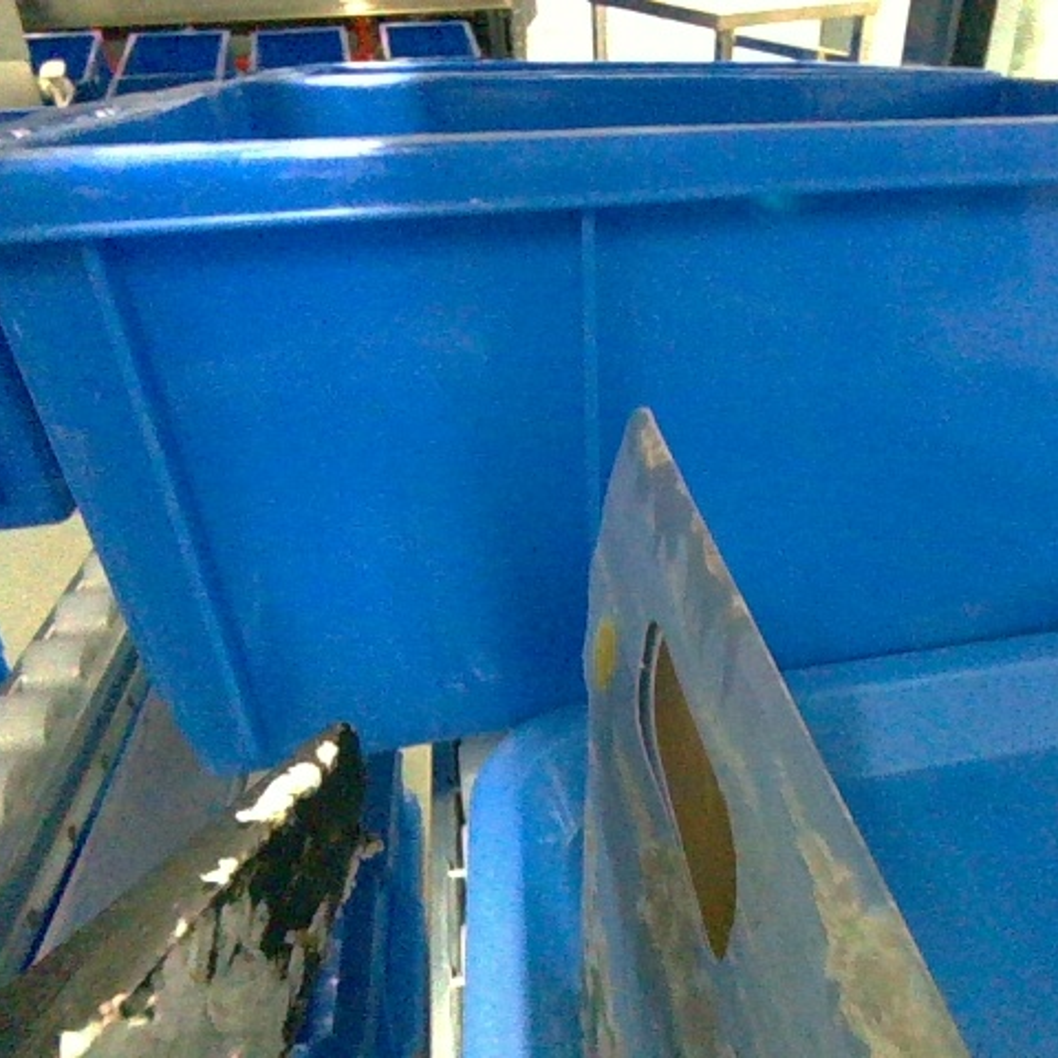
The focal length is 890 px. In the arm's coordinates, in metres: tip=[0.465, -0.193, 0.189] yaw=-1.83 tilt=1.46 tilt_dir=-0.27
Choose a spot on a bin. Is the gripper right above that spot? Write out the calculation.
Bin: at (598, 375)
Going straight down, the gripper lands at: (738, 749)
Gap right in the image ≈ -0.022 m
Gap up in the image ≈ 0.132 m
Image right, in the arm's axes = (cos(yaw), sin(yaw)) = (cos(-1.83), sin(-1.83)) = (-0.256, -0.967)
Image up, in the arm's axes = (-sin(yaw), cos(yaw)) = (0.967, -0.256)
Move = gap right × image right + gap up × image up = -0.022 × (-0.256, -0.967) + 0.132 × (0.967, -0.256) = (0.133, -0.013) m
New position = tip + move = (0.465, -0.193) + (0.133, -0.013) = (0.598, -0.206) m
Length of the move = √(0.133² + (-0.013)²) = 0.134 m
Lined up (within 0.02 m)? 0.134 ≥ 0.02, so no
